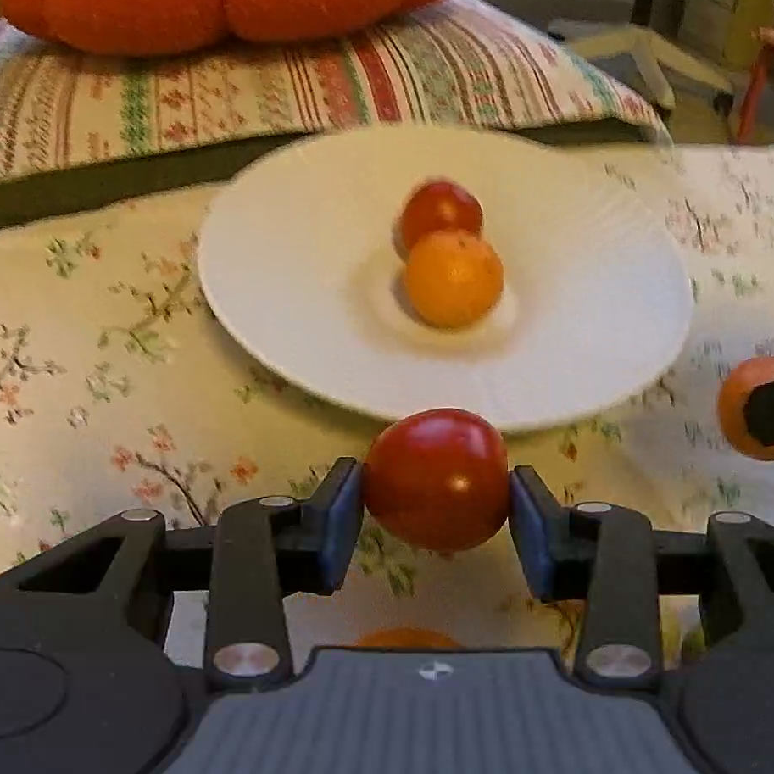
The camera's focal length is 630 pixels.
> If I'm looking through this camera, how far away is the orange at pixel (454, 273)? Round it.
26 cm
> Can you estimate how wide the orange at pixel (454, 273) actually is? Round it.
4 cm
